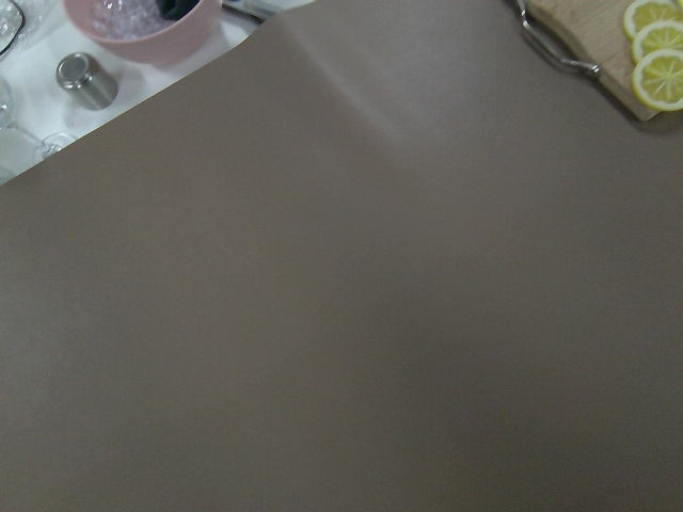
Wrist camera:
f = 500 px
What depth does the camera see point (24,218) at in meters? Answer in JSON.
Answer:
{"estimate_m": 0.498}
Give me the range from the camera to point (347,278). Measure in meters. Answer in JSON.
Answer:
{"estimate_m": 0.440}
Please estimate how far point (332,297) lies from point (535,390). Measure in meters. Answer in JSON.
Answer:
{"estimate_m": 0.182}
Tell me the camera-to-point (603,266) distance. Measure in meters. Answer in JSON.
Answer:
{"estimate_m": 0.417}
